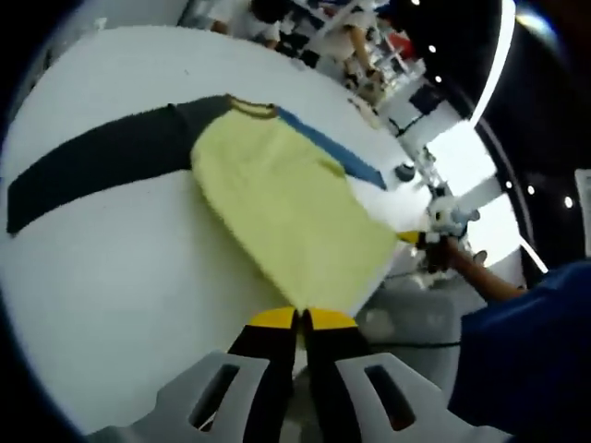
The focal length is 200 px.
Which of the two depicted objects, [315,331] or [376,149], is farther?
[376,149]

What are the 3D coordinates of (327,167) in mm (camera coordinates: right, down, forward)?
(49, -99, 342)

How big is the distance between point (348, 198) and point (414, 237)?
0.489 feet

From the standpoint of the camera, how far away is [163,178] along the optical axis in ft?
0.714

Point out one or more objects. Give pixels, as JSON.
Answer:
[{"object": "white table", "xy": [119, 267]}, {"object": "dark sleeve", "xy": [102, 166]}, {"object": "shirt", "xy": [277, 198]}]

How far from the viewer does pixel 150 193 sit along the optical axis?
0.641 feet

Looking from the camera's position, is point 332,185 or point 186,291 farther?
point 332,185

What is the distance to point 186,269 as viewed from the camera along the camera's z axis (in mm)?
164

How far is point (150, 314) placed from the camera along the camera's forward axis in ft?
0.402

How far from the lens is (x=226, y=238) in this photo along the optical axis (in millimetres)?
200

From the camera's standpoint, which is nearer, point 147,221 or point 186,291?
point 186,291

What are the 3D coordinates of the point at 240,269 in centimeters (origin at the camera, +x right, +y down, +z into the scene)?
(-5.9, 4.7, 18.5)

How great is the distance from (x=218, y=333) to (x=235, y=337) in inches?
0.62

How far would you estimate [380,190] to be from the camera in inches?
15.75

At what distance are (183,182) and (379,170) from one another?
44.6 centimetres

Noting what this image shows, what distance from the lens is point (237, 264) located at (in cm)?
18.8

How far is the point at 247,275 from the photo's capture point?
0.184 metres

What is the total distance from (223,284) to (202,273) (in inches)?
0.90
